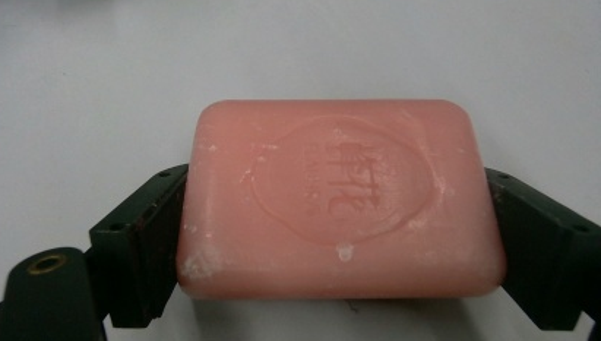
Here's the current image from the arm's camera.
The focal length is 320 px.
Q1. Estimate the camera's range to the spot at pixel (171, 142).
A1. about 4.6 inches

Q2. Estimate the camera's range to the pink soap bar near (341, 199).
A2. about 2.9 inches

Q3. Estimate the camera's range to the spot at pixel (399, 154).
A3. about 3.1 inches

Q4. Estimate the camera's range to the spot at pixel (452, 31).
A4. about 5.5 inches

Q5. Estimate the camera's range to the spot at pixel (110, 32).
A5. about 5.5 inches

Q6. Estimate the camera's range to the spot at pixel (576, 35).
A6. about 5.5 inches

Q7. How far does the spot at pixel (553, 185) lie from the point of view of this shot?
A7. about 4.3 inches

